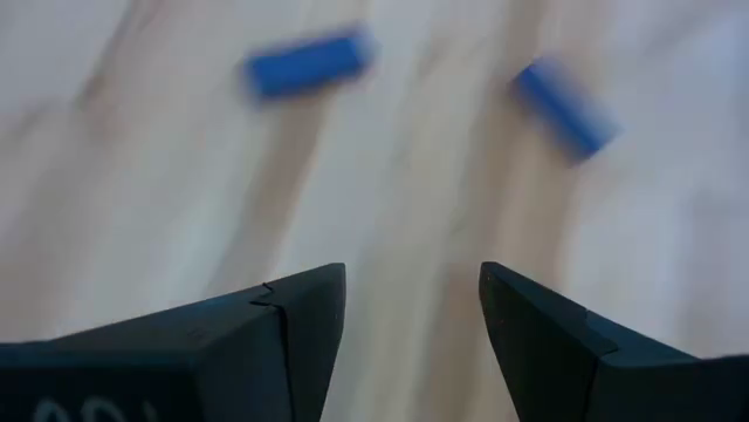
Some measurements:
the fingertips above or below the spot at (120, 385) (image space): above
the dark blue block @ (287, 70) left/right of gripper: left
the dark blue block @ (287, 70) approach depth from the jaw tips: 5.5 inches
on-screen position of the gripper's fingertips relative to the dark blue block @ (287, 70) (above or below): below
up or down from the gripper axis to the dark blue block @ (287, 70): up
